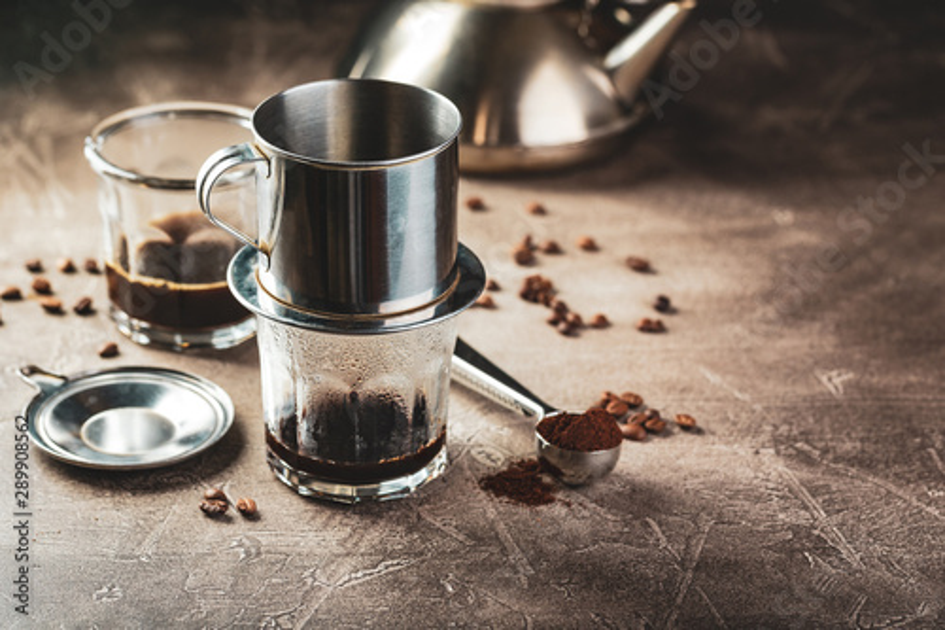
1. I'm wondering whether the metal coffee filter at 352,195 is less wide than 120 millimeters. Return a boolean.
True
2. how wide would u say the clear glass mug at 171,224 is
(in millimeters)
About 58 millimeters
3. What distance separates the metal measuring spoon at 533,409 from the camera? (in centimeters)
About 67.8 centimeters
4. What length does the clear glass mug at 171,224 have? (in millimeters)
About 95 millimeters
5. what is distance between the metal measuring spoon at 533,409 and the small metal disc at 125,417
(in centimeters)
About 14.8 centimeters
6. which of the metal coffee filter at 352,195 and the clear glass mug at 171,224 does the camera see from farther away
The clear glass mug
